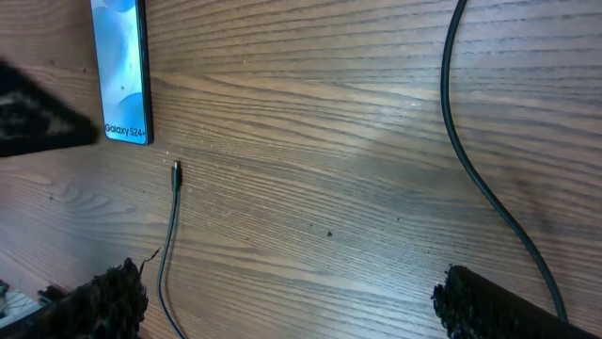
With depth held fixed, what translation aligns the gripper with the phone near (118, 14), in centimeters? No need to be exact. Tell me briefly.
Slide 19cm to the left and 9cm up.
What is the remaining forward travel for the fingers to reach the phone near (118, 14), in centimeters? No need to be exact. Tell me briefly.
27cm along the approach axis.
